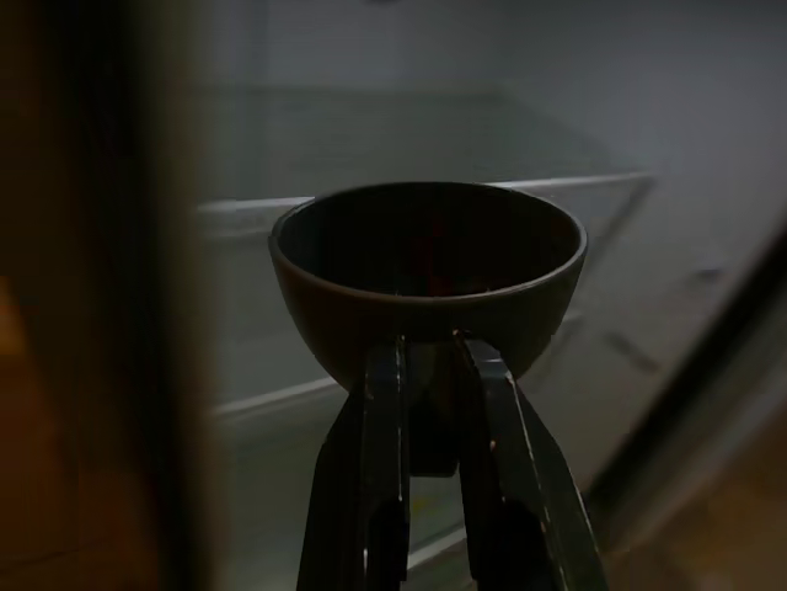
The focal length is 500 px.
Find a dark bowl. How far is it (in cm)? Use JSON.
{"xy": [419, 261], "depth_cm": 18.9}
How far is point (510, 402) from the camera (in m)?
0.08
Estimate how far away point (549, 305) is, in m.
0.12
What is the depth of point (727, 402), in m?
0.45
